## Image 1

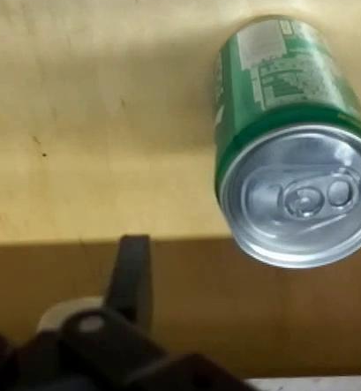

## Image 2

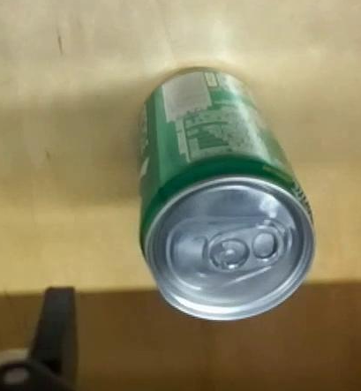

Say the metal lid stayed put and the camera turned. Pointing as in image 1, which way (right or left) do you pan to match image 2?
Right.
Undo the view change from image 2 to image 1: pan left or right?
Right.
